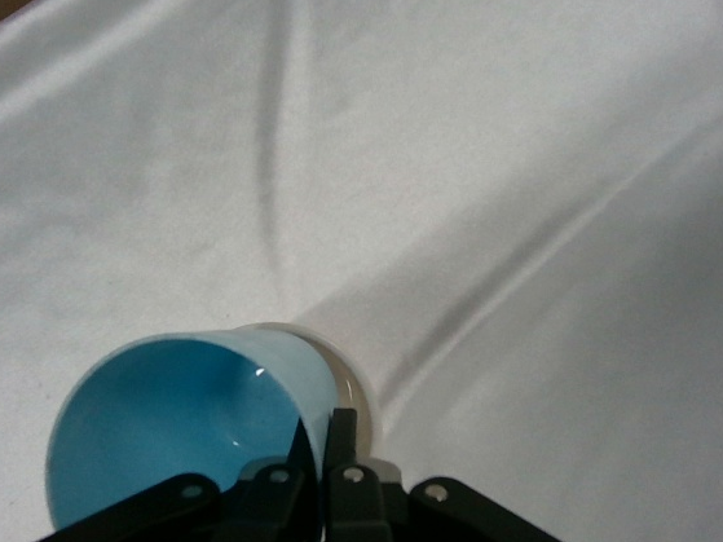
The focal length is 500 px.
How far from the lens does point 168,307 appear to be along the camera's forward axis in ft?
0.98

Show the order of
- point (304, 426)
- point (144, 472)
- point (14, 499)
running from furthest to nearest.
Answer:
point (14, 499) → point (144, 472) → point (304, 426)

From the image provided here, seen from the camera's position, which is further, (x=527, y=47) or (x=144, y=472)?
(x=527, y=47)

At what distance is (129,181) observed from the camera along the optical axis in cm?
30.9

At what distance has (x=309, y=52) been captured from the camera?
325mm

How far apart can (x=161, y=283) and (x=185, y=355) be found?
123 mm

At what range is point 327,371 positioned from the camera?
0.20 metres

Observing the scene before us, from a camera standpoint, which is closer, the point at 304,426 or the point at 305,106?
the point at 304,426

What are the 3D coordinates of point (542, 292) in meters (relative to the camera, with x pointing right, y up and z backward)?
(0.111, -0.014, -0.309)

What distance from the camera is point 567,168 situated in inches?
12.60

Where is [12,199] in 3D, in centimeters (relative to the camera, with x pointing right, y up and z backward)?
(-21.5, 4.4, -30.5)

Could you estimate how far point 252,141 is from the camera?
1.035 feet

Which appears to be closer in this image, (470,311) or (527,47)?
(470,311)

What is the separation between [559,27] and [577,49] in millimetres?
19

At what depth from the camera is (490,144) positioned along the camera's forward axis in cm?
32.1

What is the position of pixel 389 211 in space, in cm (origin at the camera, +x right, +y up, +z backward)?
(1.8, 3.7, -31.2)

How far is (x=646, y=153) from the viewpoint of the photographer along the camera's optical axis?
323mm

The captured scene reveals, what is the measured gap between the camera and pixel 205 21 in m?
0.33

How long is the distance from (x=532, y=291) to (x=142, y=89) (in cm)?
27.7

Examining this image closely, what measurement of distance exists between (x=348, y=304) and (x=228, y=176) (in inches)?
4.32

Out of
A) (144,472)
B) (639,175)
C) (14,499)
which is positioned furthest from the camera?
(639,175)

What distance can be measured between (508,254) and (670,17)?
203mm

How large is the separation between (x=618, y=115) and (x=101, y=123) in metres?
0.33
